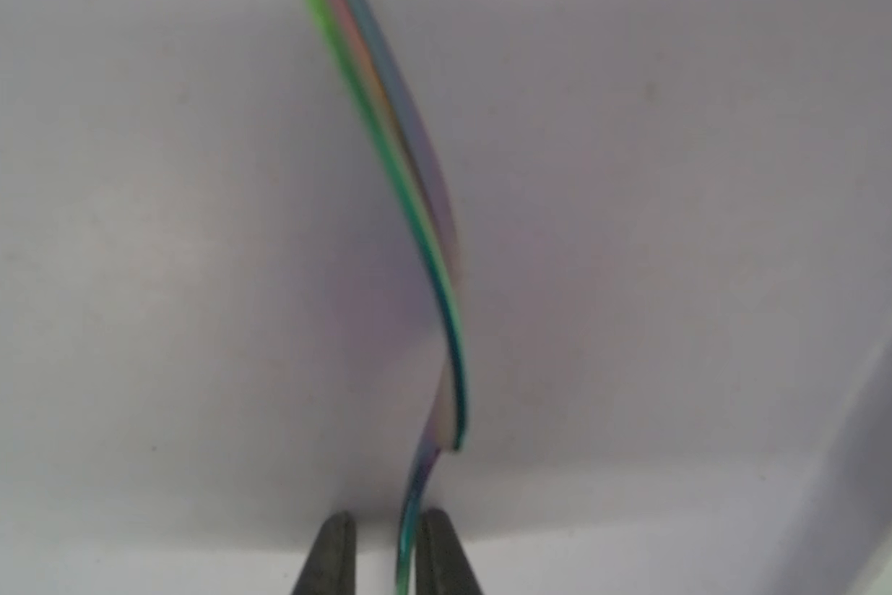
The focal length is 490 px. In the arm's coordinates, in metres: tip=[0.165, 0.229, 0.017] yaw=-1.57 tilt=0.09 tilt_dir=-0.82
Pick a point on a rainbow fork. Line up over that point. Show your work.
Rainbow fork: at (378, 75)
Spot straight below the gripper: (395, 538)
Offset right in the picture ≈ -0.003 m
Offset up in the picture ≈ 0.080 m
Picture right, in the arm's axes = (cos(yaw), sin(yaw)) = (cos(-1.57), sin(-1.57)) = (0.001, -1.000)
Picture up, in the arm's axes = (-sin(yaw), cos(yaw)) = (1.000, 0.001)
Move = offset right · picture right + offset up · picture up = -0.003 · (0.001, -1.000) + 0.080 · (1.000, 0.001) = (0.080, 0.003) m
Goal = tip + move = (0.165, 0.229) + (0.080, 0.003) = (0.245, 0.232) m
Length of the move = √(0.080² + 0.003²) = 0.080 m
Already lined up (within 0.02 m)? 0.080 ≥ 0.02, so no
